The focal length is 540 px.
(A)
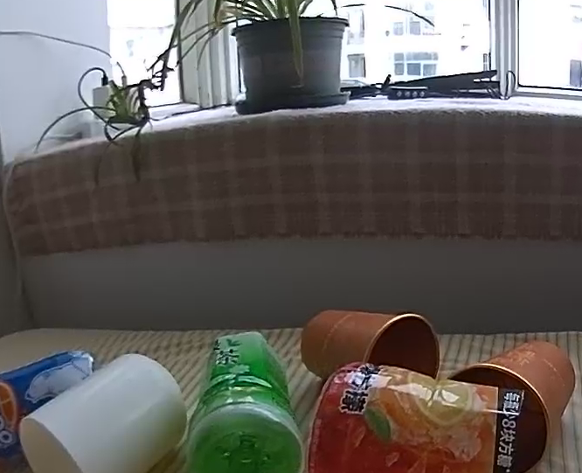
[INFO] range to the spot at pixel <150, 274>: 64.3 centimeters.
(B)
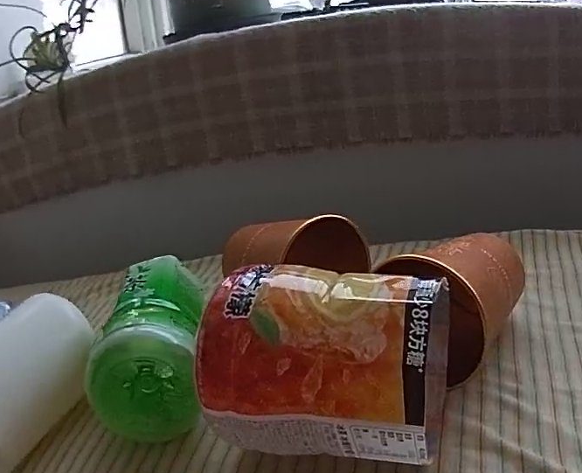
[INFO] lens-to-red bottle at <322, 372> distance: 19.0 centimeters.
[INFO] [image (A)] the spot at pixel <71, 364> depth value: 35.8 centimeters.
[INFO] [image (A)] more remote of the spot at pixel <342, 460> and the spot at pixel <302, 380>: The spot at pixel <302, 380>.
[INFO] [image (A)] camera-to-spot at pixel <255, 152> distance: 57.0 centimeters.
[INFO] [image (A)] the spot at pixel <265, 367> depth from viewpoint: 33.3 centimeters.
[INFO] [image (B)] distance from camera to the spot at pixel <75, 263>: 63.3 centimeters.
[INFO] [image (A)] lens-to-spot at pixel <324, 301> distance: 58.5 centimeters.
